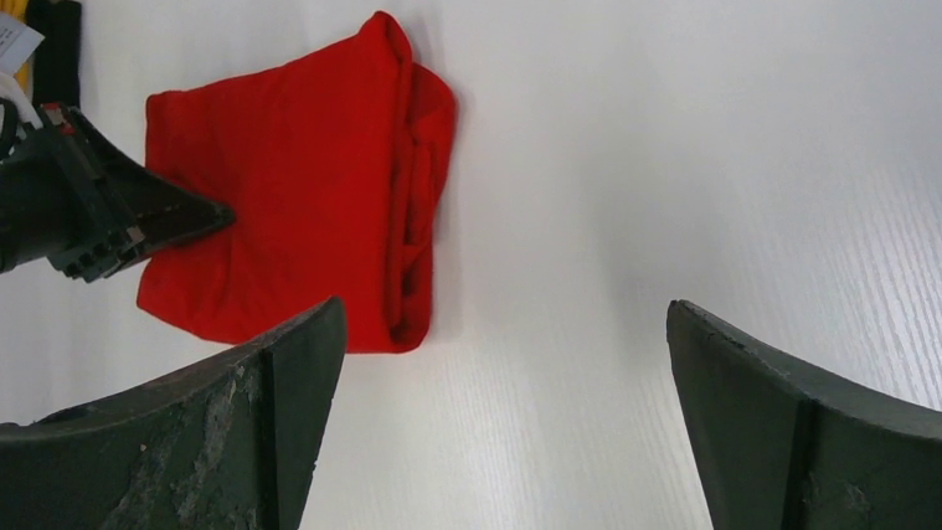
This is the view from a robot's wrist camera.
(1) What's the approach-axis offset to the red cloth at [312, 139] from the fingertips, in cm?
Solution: About 20.6 cm
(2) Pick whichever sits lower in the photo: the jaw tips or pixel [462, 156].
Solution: The jaw tips
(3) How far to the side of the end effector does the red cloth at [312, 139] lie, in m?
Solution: 0.137 m to the left
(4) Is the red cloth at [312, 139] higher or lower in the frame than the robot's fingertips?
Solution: Higher
